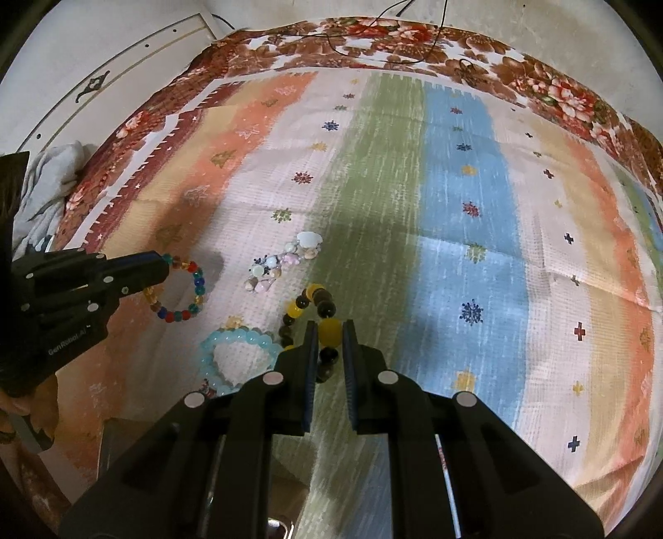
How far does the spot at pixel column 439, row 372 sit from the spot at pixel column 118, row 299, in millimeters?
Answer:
227 mm
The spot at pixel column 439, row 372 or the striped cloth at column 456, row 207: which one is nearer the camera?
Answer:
the spot at pixel column 439, row 372
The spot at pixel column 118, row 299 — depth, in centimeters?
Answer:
11.3 cm
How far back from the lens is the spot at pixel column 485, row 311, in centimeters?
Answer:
18.9 cm
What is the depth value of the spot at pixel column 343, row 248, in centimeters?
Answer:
22.9 cm
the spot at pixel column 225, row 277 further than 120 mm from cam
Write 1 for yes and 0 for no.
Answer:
1
